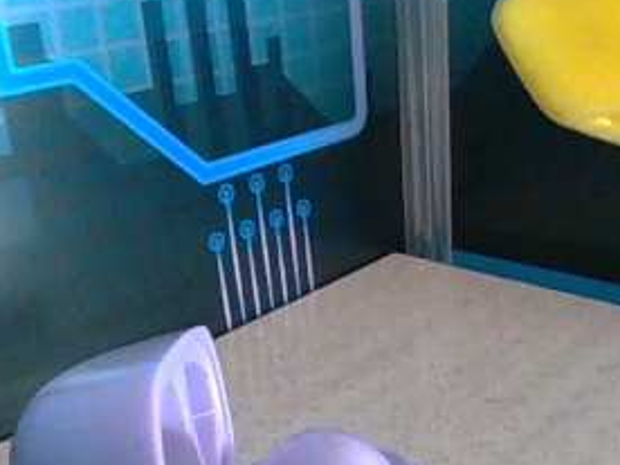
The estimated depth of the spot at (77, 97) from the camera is 0.665 metres.
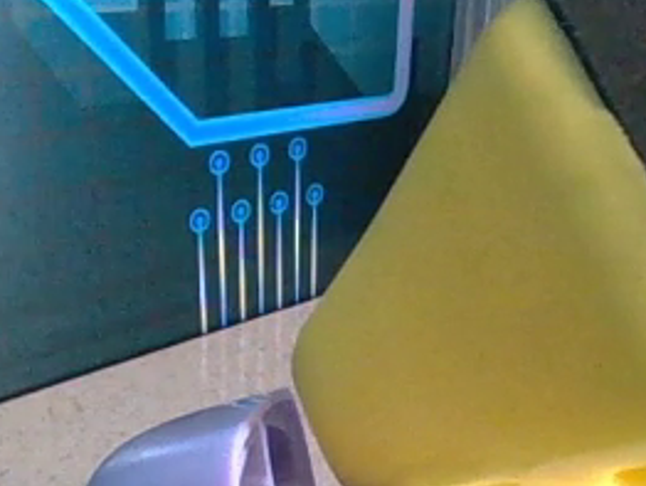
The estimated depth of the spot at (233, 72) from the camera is 0.688 metres.
